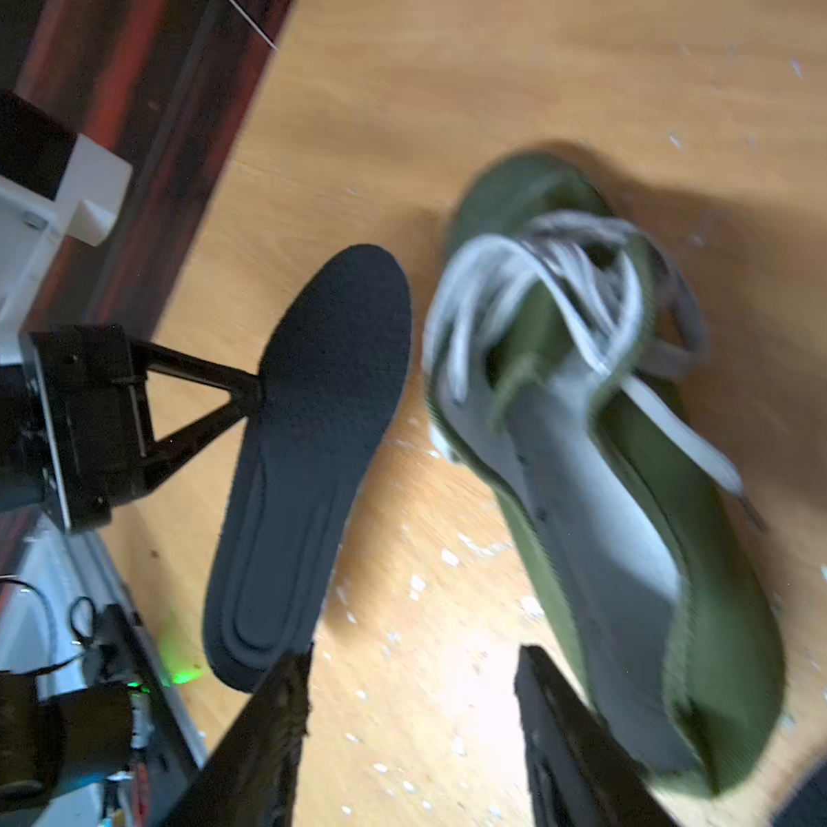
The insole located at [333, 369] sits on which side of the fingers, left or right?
Left
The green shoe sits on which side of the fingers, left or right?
Right
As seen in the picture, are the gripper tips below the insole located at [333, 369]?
Yes
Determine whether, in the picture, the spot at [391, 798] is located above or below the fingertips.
Below
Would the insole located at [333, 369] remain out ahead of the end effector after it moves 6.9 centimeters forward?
Yes
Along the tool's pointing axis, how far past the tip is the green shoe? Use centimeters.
3.0 centimeters
